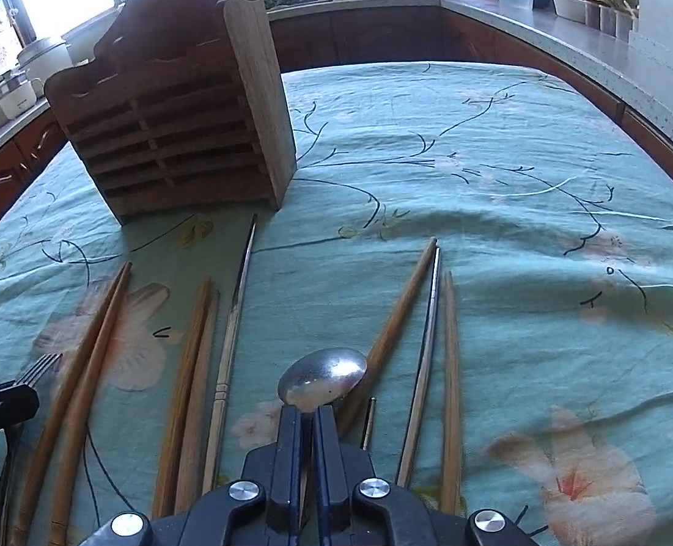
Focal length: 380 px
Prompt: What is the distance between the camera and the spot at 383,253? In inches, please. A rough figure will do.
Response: 8 in

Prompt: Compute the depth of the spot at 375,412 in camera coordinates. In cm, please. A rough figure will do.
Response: 14 cm

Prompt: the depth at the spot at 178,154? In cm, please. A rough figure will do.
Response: 22 cm

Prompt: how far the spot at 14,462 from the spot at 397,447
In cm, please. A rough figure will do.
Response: 20 cm

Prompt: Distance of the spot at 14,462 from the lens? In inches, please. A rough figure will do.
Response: 5 in

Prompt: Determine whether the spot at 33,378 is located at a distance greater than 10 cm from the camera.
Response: Yep

